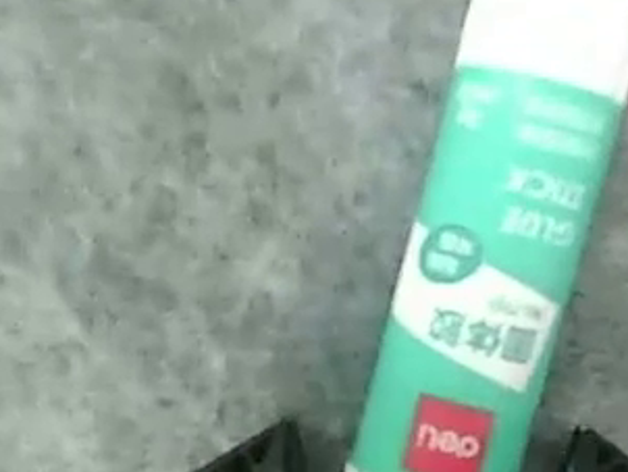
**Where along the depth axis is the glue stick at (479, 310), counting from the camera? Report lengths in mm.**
105 mm.

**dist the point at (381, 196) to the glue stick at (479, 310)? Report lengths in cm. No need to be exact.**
2 cm.

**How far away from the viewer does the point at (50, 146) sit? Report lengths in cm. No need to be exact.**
12 cm.

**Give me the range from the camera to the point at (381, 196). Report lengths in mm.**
119 mm.

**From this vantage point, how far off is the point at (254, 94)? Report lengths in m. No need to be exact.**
0.12 m.

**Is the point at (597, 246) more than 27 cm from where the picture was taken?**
No.

